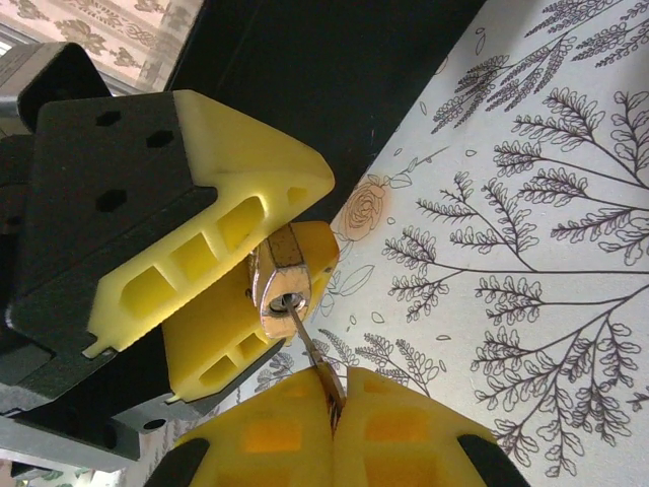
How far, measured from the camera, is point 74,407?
0.299ft

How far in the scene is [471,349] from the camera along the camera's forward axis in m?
0.109

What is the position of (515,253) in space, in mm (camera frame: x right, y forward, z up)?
(51, 107, -3)

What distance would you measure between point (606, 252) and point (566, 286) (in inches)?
0.46

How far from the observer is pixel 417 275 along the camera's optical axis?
13.3cm

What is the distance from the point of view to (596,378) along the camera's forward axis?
84 mm

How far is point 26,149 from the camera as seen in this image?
92 millimetres

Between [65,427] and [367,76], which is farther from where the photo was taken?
[367,76]

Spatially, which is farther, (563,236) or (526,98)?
(526,98)

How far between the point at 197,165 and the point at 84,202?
2.1 centimetres

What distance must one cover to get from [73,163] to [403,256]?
10.2cm

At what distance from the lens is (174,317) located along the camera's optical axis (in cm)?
11.1

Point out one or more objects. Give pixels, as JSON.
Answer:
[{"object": "key", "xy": [312, 350]}]

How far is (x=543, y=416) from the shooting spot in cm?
9.0

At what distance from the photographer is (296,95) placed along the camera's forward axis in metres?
0.139

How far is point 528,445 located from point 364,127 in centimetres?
12.1

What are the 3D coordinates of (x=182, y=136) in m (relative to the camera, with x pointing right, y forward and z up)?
(-0.030, 0.080, 0.022)

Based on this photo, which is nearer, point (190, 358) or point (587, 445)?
point (587, 445)
